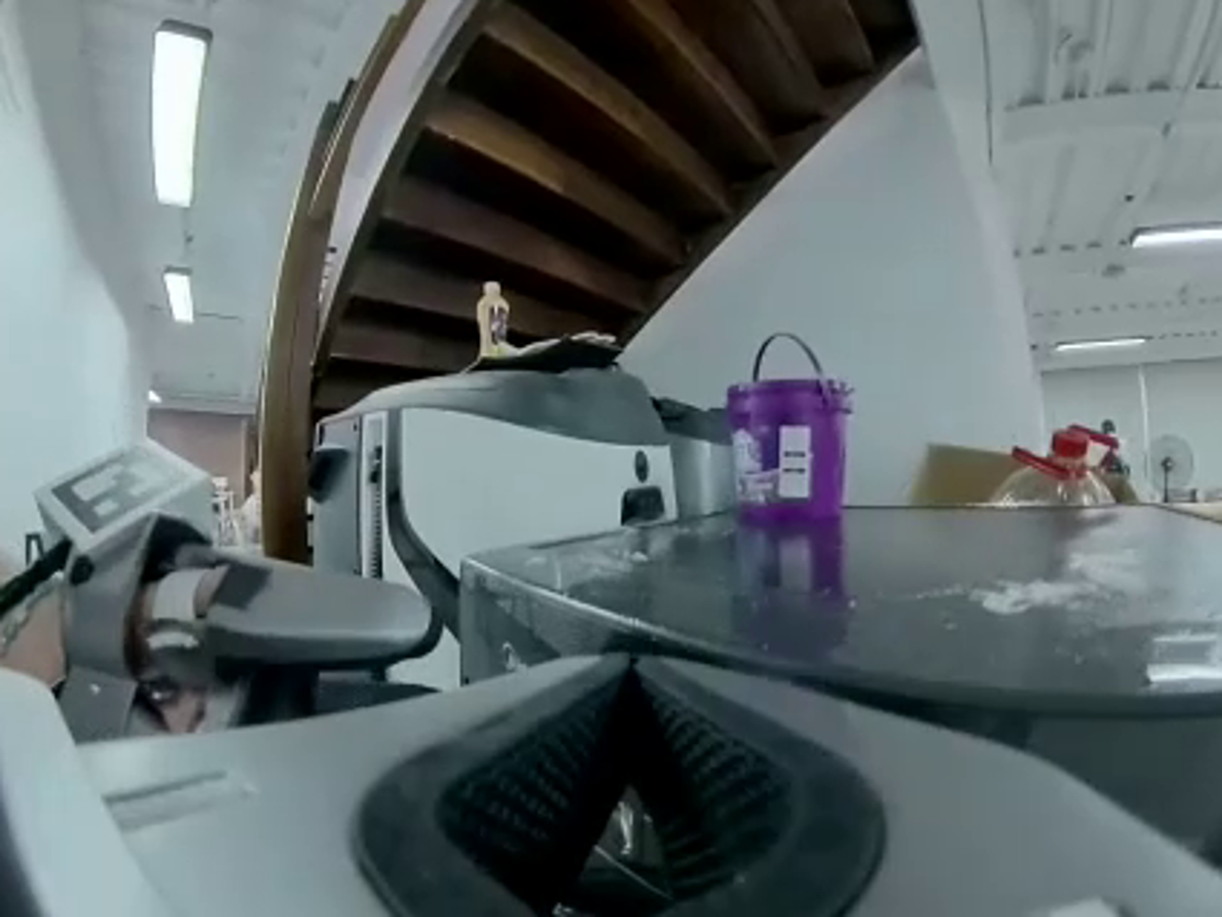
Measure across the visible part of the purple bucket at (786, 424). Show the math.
Real size ≈ 13.4 cm
Edges: (734, 429), (843, 429)
Size in the image = 843 - 734 = 109 px
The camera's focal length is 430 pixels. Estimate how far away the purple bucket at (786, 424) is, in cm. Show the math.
Distance from the camera = focal length · real size / size in the image = 430 · 13.4 / 109 = 52.9 cm
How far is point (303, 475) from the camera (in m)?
1.226
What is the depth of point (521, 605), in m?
0.237
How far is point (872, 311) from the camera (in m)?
1.387
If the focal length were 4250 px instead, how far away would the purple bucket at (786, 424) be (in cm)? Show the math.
Distance from the camera = focal length · real size / size in the image = 4250 · 13.4 / 109 = 522.5 cm
